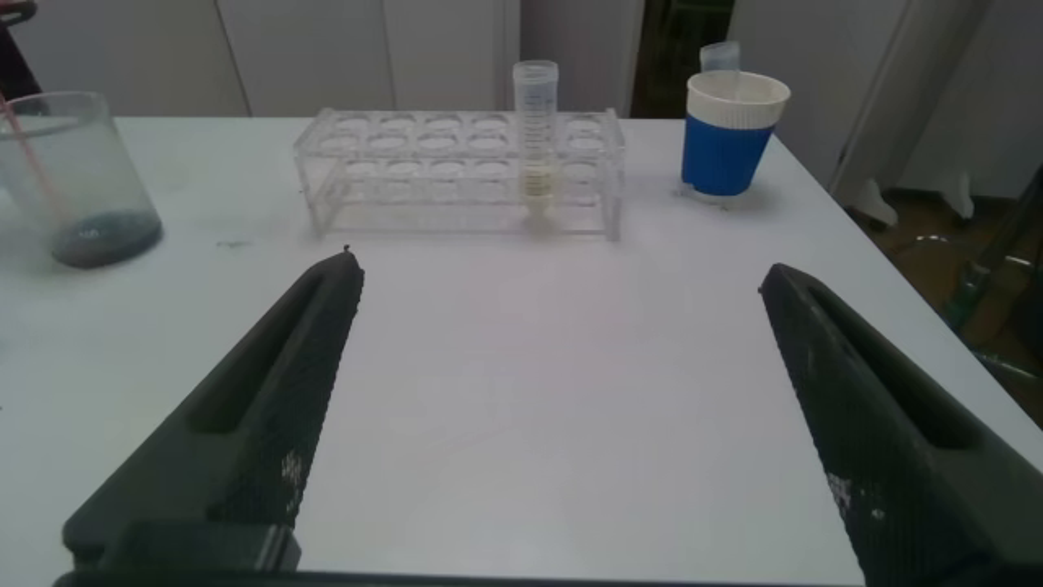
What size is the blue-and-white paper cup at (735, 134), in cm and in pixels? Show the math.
Actual size ~ 10.0 cm
Endpoints: (731, 194), (740, 72)
Size in pixels = sqrt((740 - 731)**2 + (194 - 72)**2) = 122 px
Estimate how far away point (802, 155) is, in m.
1.561
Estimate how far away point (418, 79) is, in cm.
125.2
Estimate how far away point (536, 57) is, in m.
1.252
